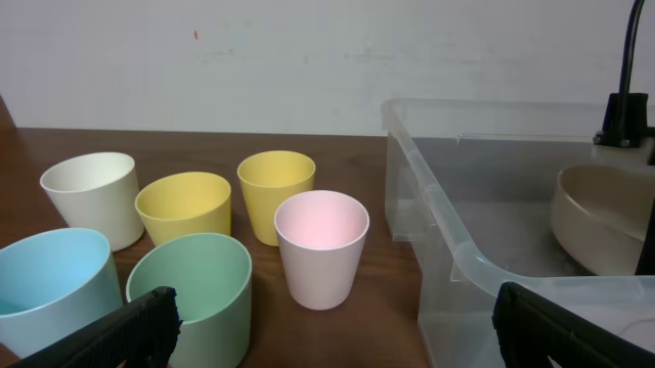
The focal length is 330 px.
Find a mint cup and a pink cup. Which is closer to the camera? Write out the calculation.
Mint cup: at (201, 265), depth ≈ 25.3 cm
Pink cup: at (321, 216), depth ≈ 30.4 cm
Depths: 25.3 < 30.4
Answer: mint cup
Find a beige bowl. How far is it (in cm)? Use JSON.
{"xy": [604, 193], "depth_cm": 32.8}
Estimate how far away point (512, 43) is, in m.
0.52
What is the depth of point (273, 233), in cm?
33.5
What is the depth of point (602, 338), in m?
0.06
